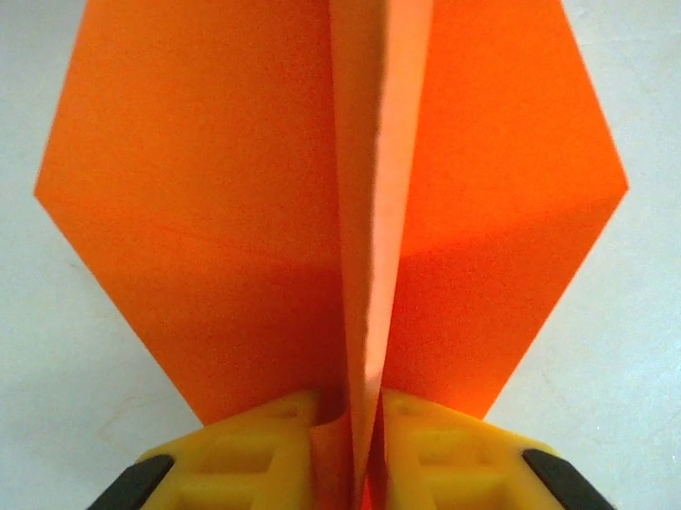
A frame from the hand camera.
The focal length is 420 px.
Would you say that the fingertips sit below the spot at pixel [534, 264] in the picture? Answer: Yes.
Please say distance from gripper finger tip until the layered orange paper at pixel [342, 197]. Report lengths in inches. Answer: Approximately 2.0 in.
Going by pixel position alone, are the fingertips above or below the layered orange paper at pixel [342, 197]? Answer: Below.
